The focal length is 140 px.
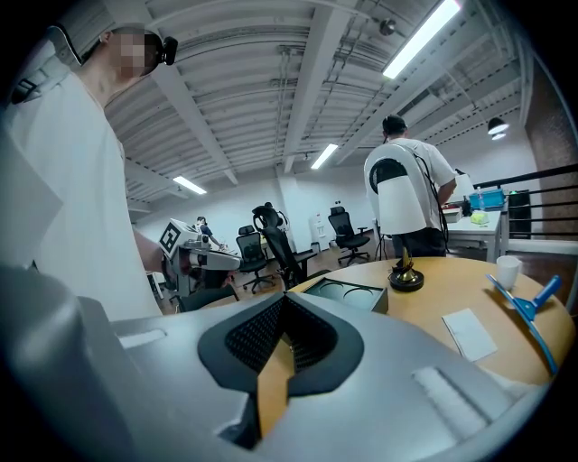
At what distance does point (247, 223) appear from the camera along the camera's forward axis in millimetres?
3875

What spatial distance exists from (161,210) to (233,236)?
2.67 metres

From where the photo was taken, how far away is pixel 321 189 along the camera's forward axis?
4141 millimetres

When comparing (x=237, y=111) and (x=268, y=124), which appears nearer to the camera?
(x=237, y=111)

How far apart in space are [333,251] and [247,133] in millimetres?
3470

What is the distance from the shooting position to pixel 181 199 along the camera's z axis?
142.22 inches

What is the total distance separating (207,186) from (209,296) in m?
3.82

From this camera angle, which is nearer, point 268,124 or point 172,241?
point 172,241

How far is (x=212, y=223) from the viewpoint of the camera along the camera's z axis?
372.6cm

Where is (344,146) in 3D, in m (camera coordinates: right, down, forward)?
(1.689, -2.400, 3.507)

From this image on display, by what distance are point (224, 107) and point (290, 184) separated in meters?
2.71

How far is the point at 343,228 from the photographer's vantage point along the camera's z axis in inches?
104.09

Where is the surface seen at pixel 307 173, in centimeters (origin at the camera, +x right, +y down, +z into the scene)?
(64.1, -171.8, 412.4)

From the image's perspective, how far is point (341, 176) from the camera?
13.925ft

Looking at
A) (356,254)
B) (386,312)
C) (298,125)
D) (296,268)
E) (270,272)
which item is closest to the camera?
(386,312)

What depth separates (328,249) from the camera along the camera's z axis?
387.9 cm

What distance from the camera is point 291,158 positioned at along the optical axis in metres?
3.27

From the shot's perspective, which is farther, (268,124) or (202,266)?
(268,124)

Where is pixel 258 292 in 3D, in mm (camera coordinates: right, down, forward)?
(-518, 1183, 2321)

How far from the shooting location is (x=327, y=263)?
2.87 metres

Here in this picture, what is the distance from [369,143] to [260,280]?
4.87m

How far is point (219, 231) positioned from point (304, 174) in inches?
123.10

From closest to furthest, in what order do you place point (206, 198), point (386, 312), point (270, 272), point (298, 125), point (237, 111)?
point (386, 312) < point (237, 111) < point (298, 125) < point (270, 272) < point (206, 198)
